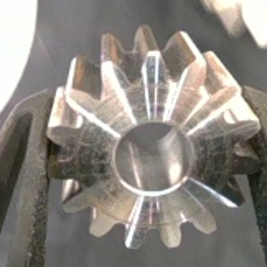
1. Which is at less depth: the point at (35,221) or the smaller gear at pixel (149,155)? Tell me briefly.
Closer: the point at (35,221)
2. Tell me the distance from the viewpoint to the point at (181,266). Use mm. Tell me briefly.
Maybe 214 millimetres.
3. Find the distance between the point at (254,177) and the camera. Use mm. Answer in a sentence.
That's 108 millimetres.
